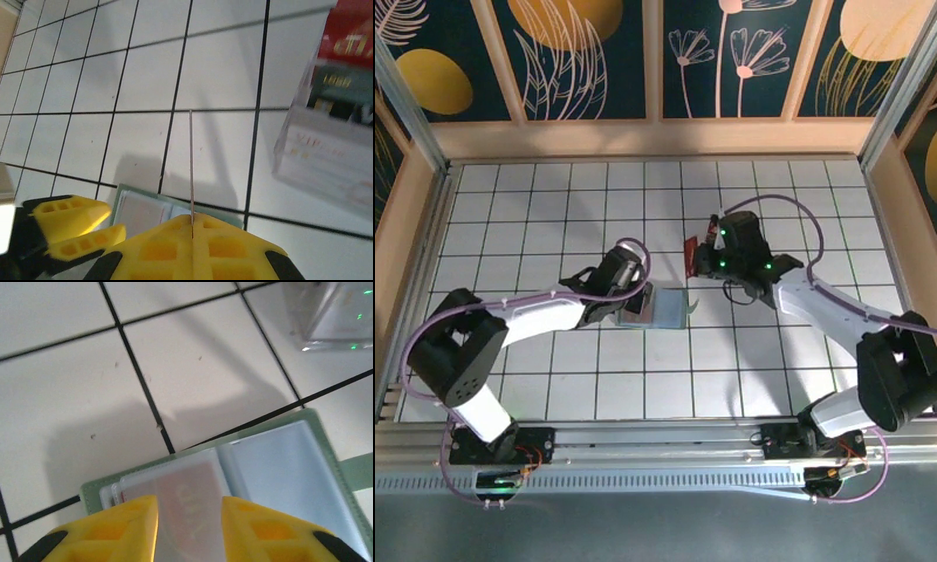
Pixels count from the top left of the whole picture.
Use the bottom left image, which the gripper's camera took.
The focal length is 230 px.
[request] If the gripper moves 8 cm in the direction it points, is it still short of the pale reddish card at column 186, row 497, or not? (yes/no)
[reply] No.
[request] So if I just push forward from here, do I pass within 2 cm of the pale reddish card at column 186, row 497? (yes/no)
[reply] No.
